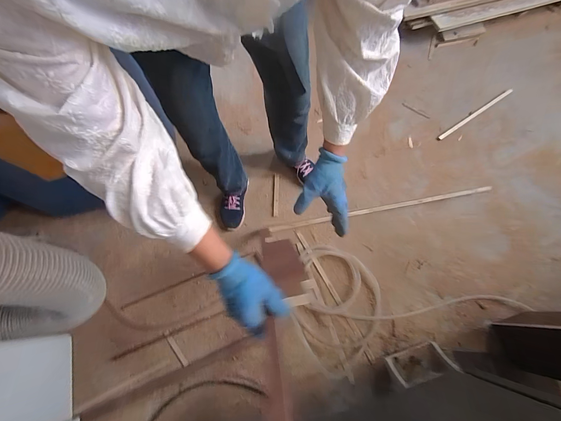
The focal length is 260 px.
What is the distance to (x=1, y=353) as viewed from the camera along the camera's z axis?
1.304ft

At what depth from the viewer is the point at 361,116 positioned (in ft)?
1.378

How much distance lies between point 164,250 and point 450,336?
114.4 cm

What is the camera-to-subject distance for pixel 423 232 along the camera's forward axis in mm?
1073

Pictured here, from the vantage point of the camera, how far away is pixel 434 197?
1.125 m

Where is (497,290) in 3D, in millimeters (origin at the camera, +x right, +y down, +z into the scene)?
(826, 303, 985)

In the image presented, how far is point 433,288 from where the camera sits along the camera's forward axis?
1.003m

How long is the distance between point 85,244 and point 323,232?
1043 mm

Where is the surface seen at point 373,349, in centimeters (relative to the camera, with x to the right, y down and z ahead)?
(33.3, 49.5, 92.2)

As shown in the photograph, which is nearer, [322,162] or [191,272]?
[322,162]

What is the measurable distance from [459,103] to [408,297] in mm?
1054

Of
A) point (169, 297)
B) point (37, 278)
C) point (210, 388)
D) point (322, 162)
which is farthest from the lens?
point (169, 297)

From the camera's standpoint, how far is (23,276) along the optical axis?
608mm

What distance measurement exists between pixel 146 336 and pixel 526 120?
1.992m

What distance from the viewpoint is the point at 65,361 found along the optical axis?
498mm

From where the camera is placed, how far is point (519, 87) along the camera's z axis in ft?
4.381

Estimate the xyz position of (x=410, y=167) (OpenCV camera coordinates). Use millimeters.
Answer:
(598, -199, 1192)

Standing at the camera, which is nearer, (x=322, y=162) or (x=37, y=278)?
(x=322, y=162)

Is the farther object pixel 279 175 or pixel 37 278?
pixel 279 175

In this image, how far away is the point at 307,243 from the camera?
41.62 inches

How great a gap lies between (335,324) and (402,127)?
983 mm

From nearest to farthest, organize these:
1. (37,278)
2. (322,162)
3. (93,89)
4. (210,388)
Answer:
(93,89) → (322,162) → (37,278) → (210,388)

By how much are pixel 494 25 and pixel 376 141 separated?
1115mm
